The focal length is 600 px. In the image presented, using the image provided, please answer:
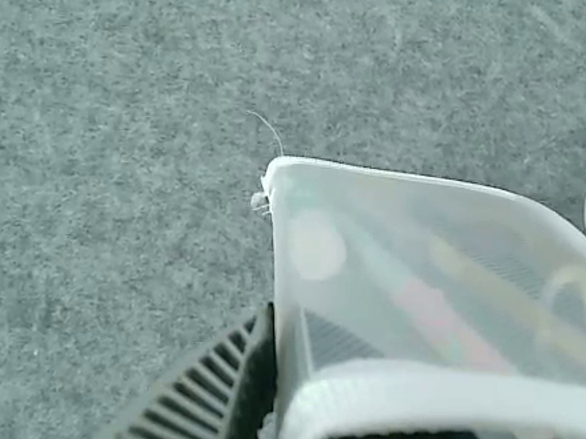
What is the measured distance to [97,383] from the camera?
29.3cm

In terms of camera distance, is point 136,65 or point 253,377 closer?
point 253,377

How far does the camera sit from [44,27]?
367 millimetres

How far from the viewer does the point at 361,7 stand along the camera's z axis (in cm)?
37.9

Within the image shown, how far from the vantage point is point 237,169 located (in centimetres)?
33.4

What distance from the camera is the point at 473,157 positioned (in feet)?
1.113

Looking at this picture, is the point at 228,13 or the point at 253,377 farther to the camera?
the point at 228,13

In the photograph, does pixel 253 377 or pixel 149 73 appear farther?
pixel 149 73

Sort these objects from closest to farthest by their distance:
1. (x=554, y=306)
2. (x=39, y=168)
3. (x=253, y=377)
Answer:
(x=253, y=377) < (x=554, y=306) < (x=39, y=168)

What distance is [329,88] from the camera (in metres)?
0.355

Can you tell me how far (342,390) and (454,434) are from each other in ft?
0.062

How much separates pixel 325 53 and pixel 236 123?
71mm

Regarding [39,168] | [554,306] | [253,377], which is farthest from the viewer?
[39,168]

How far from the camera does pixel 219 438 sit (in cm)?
9.2

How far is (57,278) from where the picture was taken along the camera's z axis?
1.019 feet

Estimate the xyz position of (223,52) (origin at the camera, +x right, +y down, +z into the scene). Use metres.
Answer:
(-0.040, -0.097, 0.363)

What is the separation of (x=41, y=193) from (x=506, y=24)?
291 mm

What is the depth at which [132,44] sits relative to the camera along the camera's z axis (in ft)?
1.193

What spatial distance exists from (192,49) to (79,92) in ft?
0.221

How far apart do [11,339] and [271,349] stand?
21.8 cm

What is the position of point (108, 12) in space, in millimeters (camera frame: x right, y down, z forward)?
(-107, -120, 372)

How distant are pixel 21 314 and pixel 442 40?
281mm

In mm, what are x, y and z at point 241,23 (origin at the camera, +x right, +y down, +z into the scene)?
(-30, -117, 371)
